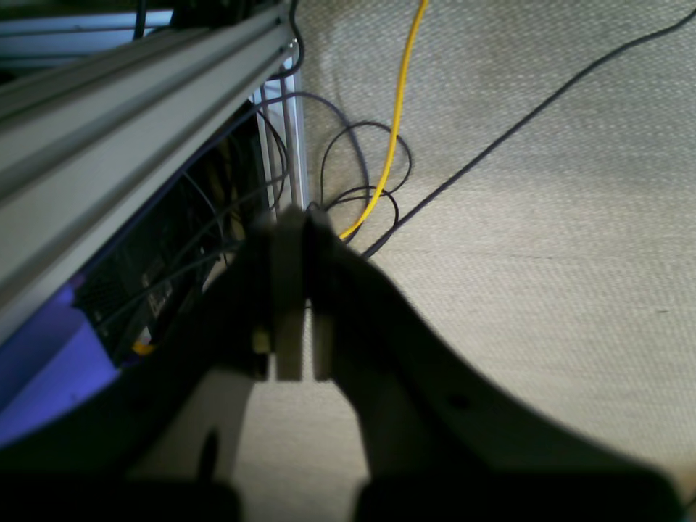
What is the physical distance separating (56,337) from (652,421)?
4.240 ft

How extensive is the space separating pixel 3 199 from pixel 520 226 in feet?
2.47

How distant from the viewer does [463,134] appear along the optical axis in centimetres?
65.2

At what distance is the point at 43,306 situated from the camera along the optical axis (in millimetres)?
143

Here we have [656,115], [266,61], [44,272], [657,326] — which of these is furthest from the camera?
[657,326]

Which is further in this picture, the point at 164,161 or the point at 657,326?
the point at 657,326

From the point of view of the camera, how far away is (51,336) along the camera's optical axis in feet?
0.44

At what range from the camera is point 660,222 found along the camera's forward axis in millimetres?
726

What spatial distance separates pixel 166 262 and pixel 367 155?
0.37 meters

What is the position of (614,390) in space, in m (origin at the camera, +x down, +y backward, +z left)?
(0.299, -0.988, -0.609)

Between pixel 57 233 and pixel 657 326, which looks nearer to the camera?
pixel 57 233

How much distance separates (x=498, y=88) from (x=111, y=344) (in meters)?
0.64

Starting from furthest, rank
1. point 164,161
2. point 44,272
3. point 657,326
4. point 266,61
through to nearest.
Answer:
1. point 657,326
2. point 266,61
3. point 164,161
4. point 44,272

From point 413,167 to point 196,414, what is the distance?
665mm

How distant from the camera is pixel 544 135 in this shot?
25.49 inches

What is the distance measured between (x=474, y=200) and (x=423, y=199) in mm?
85

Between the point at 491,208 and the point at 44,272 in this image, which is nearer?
the point at 44,272

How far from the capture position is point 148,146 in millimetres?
211

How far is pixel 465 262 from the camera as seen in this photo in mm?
799

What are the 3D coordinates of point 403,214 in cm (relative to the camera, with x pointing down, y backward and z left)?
(-8.5, -74.4, -9.8)

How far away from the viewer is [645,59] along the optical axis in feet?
1.91

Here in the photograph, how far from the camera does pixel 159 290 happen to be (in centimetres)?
57.3

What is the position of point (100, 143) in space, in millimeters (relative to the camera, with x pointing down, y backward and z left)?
(-54, -171, 114)
